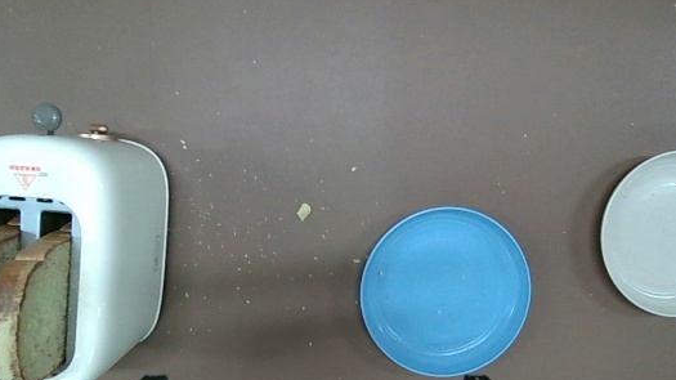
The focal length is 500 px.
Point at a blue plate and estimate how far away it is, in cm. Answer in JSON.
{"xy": [446, 278], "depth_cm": 58.8}
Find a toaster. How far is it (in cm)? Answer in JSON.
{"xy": [101, 182], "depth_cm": 41.1}
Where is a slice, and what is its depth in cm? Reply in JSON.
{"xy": [28, 308], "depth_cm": 35.2}
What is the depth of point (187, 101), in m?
0.56
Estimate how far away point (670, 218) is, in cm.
59.5
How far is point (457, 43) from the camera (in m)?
0.57
